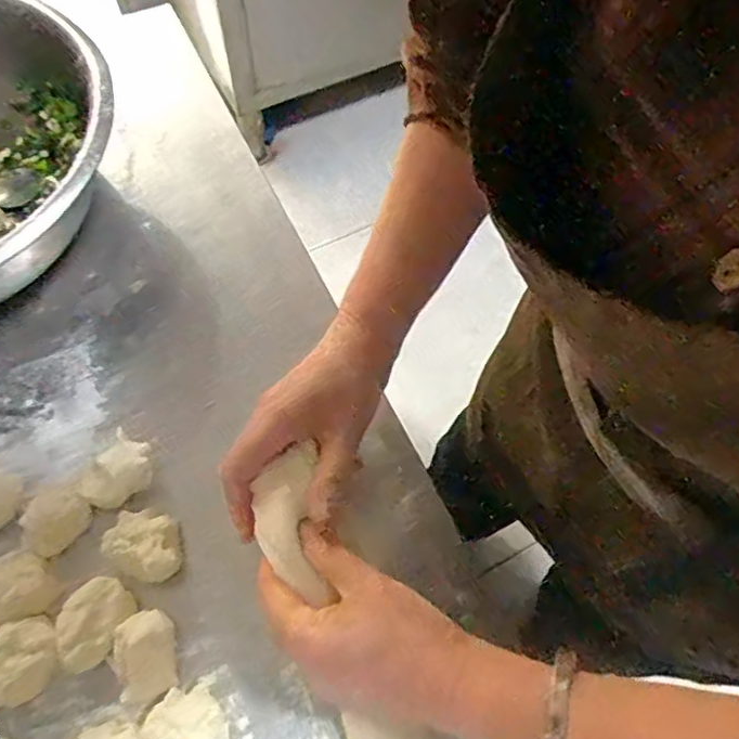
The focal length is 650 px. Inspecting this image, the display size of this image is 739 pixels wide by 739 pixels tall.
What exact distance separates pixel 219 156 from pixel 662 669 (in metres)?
0.53

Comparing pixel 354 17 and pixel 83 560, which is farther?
pixel 354 17

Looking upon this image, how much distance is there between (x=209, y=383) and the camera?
496mm

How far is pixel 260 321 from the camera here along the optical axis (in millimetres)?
520

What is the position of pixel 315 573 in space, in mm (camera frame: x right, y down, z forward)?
(-27, 103, 332)

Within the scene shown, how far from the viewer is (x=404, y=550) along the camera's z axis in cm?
43.6

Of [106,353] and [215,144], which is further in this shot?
[215,144]

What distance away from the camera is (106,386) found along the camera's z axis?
1.608ft

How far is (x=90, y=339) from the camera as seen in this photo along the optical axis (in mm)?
506

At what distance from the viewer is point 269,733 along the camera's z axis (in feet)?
1.27

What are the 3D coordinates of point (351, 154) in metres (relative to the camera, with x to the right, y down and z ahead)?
(-0.048, -0.577, 1.745)

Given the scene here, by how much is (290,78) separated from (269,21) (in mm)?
139

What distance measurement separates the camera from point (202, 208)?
577 millimetres

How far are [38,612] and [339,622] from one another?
0.21 m

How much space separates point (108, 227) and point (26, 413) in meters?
0.17

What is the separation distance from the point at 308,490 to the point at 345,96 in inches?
59.81

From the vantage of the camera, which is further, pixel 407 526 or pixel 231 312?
pixel 231 312

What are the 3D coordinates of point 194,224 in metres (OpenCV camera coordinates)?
(-0.153, -0.127, 0.567)

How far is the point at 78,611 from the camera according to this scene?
393 millimetres

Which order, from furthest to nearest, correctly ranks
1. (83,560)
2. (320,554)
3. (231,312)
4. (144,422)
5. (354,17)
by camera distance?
1. (354,17)
2. (231,312)
3. (144,422)
4. (83,560)
5. (320,554)

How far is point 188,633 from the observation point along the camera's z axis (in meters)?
0.41

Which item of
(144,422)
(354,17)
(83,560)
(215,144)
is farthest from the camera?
(354,17)

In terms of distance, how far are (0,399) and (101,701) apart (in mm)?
228
